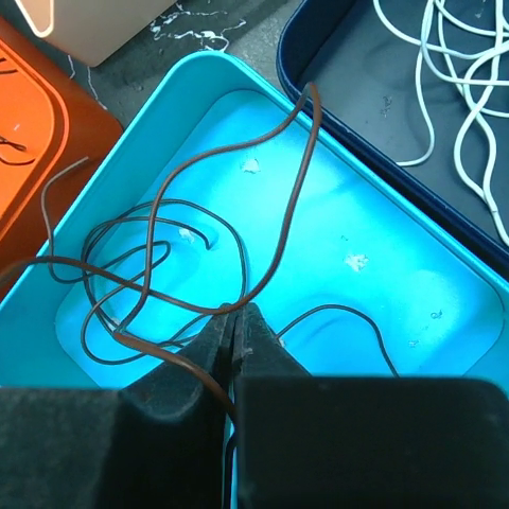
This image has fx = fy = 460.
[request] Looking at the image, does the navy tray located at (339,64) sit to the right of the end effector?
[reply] yes
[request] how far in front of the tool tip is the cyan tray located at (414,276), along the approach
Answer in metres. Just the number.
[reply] 0.053
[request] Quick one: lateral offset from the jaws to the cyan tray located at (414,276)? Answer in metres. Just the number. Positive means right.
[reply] +0.084
